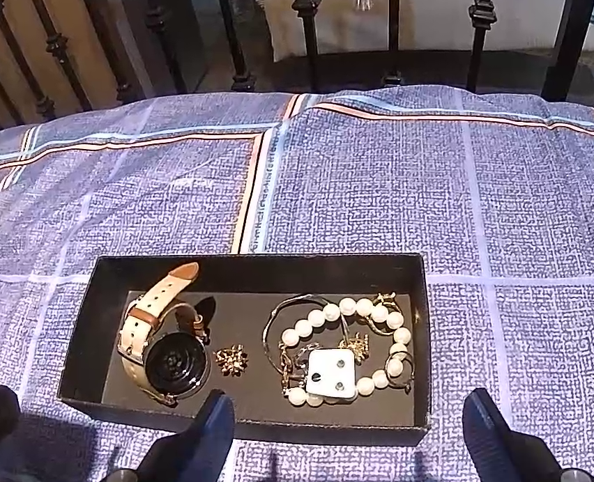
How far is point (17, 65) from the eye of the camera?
0.67 meters

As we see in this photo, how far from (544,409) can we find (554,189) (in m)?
0.17

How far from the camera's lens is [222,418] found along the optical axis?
0.352 feet

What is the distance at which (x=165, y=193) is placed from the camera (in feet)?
1.03

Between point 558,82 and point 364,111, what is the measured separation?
0.35 m

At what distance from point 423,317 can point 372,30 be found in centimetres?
89.3

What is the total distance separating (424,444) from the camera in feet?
0.65

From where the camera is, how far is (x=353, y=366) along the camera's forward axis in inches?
8.66

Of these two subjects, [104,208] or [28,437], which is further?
[104,208]

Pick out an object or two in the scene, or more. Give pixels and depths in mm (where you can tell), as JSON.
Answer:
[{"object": "tray", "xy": [250, 427], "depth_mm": 186}, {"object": "pearl bracelet", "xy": [348, 352]}, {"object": "watch", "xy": [160, 345]}]

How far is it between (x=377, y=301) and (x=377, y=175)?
0.350 feet

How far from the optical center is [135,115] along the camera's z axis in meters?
0.41

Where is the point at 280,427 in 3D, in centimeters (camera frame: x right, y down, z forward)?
(-0.9, 8.4, 18.1)

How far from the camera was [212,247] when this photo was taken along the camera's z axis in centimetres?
29.7

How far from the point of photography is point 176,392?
230 mm

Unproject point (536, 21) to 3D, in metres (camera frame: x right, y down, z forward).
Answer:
(0.549, -0.545, 0.813)

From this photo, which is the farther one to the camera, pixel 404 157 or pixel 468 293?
pixel 404 157
